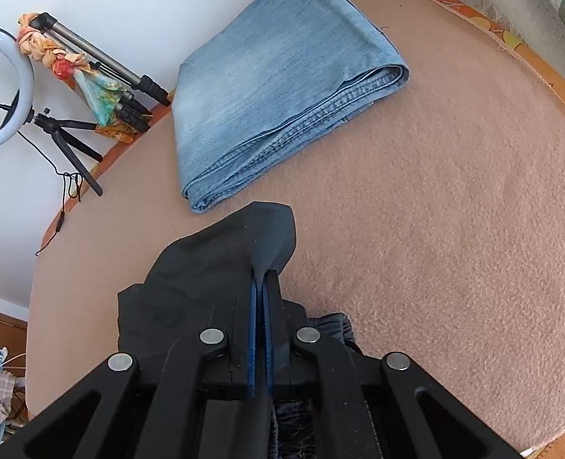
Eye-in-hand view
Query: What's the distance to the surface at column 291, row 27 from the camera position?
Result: approximately 0.275 meters
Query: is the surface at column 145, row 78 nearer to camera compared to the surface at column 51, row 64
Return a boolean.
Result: false
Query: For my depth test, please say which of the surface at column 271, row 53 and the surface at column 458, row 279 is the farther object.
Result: the surface at column 271, row 53
